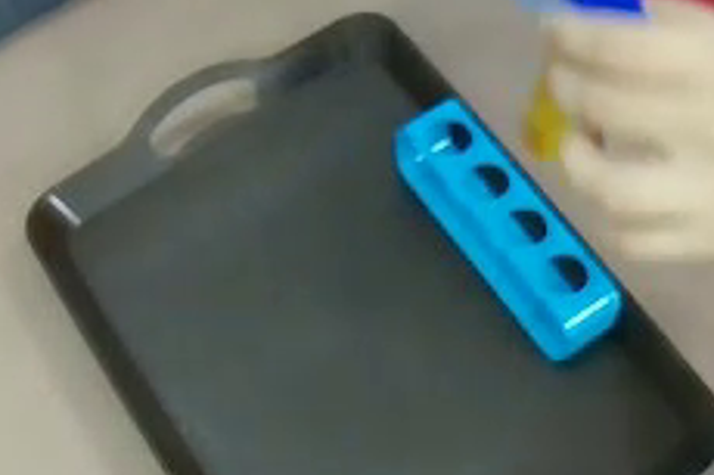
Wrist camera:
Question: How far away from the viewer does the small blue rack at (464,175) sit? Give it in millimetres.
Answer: Around 671 mm.

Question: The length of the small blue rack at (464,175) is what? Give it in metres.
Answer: 0.173 m end to end.

